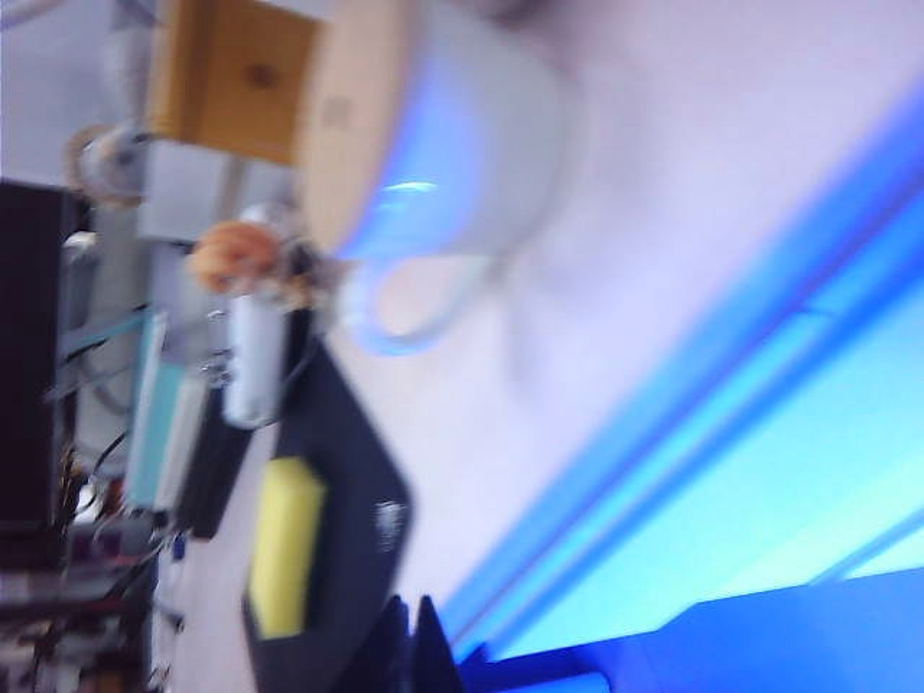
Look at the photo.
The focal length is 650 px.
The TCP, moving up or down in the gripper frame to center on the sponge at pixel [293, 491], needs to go 8.8 inches down.
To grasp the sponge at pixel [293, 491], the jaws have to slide left.
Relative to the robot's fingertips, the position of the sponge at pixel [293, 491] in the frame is higher.
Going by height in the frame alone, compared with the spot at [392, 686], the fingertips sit higher.
